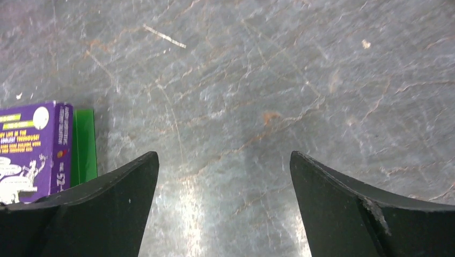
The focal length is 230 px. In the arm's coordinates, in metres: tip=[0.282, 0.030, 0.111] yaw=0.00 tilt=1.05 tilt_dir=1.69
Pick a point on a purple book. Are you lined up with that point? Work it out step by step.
Purple book: at (35, 124)
Where the gripper would land if lowered vertically: (245, 159)
Offset right in the picture ~ -0.217 m
Offset up in the picture ~ 0.036 m
Picture right, in the arm's axes = (cos(yaw), sin(yaw)) = (cos(0.00), sin(0.00)) = (1.000, 0.000)
Picture up, in the arm's axes = (-sin(yaw), cos(yaw)) = (0.000, 1.000)
Move = offset right * picture right + offset up * picture up = -0.217 * (1.000, 0.000) + 0.036 * (0.000, 1.000) = (-0.217, 0.036) m
Target = tip + move = (0.282, 0.030) + (-0.217, 0.036) = (0.065, 0.066) m
Length of the move = sqrt((-0.217)**2 + 0.036**2) = 0.220 m
Lined up (within 0.02 m)? 0.220 >= 0.02, so no
